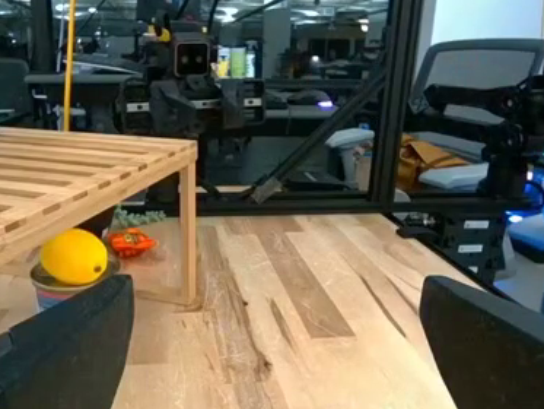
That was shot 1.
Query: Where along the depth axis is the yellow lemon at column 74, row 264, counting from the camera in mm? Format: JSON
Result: {"answer_mm": 402}
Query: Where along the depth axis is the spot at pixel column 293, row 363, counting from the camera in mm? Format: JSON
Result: {"answer_mm": 398}
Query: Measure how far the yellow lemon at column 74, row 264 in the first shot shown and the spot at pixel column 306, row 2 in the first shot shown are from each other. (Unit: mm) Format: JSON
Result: {"answer_mm": 2694}
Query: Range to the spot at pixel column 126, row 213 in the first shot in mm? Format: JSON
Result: {"answer_mm": 692}
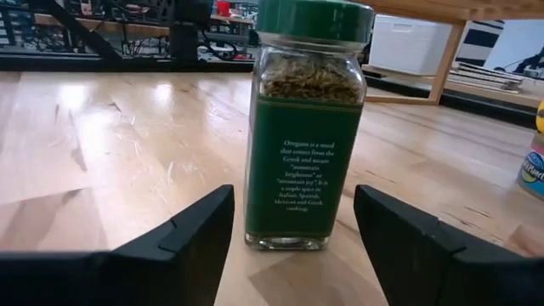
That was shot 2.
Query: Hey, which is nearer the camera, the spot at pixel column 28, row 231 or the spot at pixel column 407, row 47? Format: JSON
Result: {"answer": "spot at pixel column 28, row 231"}
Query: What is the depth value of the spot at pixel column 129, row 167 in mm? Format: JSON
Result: {"answer_mm": 186}
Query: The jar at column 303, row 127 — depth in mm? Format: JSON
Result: {"answer_mm": 105}
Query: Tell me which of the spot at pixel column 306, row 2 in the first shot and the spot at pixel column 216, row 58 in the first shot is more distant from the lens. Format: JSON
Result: {"answer": "spot at pixel column 306, row 2 in the first shot"}
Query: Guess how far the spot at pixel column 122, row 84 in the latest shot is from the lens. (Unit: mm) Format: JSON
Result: {"answer_mm": 405}
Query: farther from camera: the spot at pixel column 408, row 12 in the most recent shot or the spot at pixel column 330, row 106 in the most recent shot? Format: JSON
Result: {"answer": "spot at pixel column 408, row 12 in the most recent shot"}
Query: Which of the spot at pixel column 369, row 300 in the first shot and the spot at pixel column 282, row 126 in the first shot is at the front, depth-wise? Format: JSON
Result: {"answer": "spot at pixel column 369, row 300 in the first shot"}
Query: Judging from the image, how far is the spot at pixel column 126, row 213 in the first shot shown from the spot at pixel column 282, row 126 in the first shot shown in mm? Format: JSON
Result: {"answer_mm": 597}
